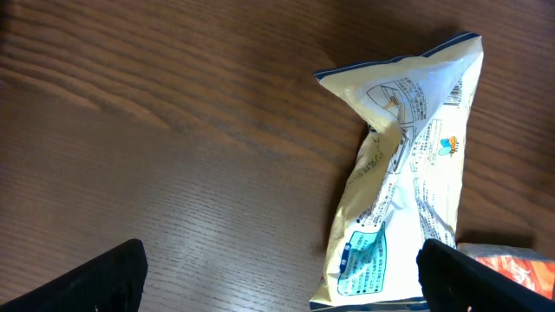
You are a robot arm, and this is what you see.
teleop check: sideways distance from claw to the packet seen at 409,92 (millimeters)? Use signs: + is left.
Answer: -80
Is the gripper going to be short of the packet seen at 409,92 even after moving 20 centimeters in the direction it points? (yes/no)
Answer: no
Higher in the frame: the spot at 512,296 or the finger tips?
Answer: the finger tips
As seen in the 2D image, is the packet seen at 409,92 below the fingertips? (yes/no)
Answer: no
